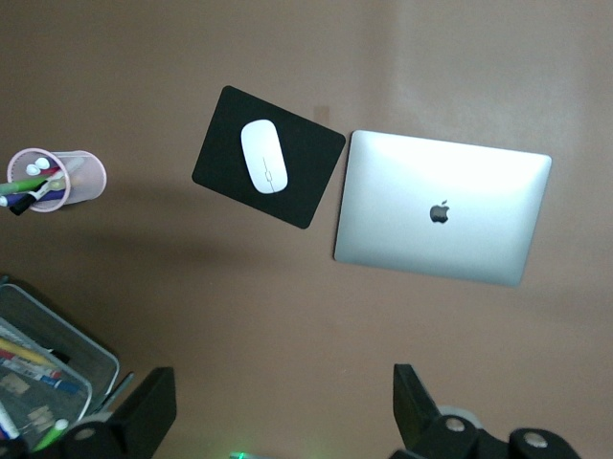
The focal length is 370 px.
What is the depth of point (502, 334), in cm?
61.9
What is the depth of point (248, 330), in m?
0.651
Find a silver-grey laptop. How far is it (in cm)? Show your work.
Location: (435, 207)
Edge pixels: (343, 195), (536, 221)
Size in pixels = √((536 - 343)² + (221 - 195)²) = 195 px
Actual size ≈ 30.1 cm
Distance = focal length × actual size / size in pixels = 370 × 30.1 / 195 = 57.1 cm
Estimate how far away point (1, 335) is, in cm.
63.1
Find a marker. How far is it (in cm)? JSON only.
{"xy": [54, 195], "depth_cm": 54.7}
